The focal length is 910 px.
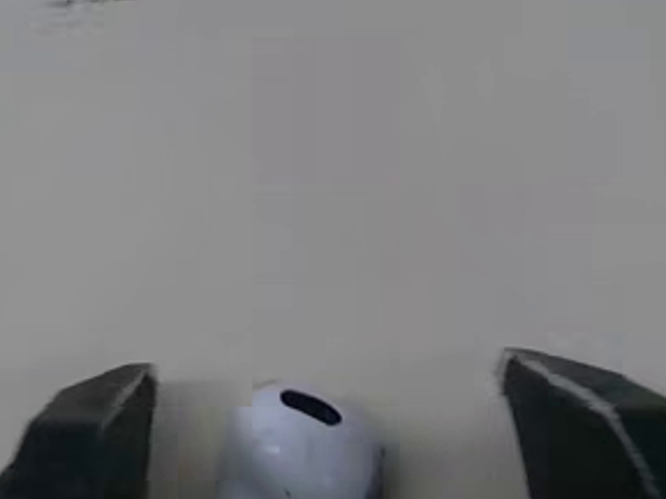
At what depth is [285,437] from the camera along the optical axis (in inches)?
3.71

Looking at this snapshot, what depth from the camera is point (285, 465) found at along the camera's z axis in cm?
9.3

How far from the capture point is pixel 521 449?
9.7cm

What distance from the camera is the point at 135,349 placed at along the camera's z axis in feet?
0.348

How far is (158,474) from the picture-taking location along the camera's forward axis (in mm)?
97

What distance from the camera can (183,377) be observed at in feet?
0.341

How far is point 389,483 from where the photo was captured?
0.098 metres

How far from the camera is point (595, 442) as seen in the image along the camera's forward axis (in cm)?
7.8
